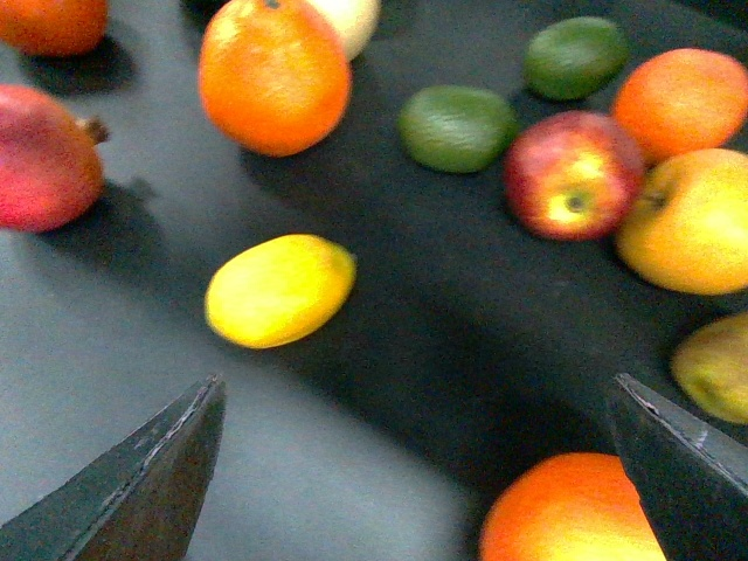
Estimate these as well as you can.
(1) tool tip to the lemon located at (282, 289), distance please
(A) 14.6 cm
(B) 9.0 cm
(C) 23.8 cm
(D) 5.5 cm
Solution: (A)
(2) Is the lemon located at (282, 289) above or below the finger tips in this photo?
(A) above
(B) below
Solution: (A)
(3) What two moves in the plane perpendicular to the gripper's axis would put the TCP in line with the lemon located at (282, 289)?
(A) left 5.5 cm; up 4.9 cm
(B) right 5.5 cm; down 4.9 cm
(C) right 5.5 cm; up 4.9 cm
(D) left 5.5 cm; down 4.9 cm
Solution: (D)
